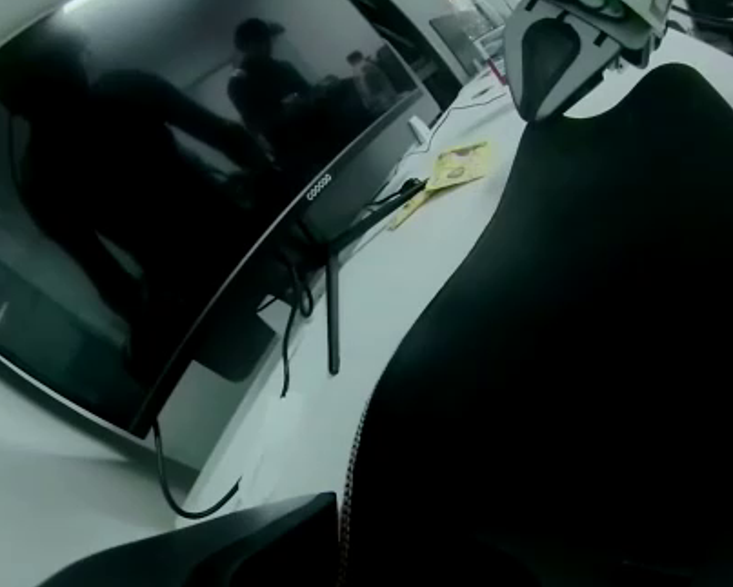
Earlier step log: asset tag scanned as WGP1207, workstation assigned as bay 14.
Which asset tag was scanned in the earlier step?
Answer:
Asset tag WGP1207
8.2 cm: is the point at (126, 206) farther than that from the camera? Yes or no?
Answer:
yes
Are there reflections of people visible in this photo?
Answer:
Yes, dark figures of people are reflected in the glossy surface.
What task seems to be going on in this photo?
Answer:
Possibly handling items on a desk
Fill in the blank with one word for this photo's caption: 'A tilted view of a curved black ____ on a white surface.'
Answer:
Screen
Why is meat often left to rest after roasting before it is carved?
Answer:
Resting helps the meat hold on to more of its juices when it is cut.
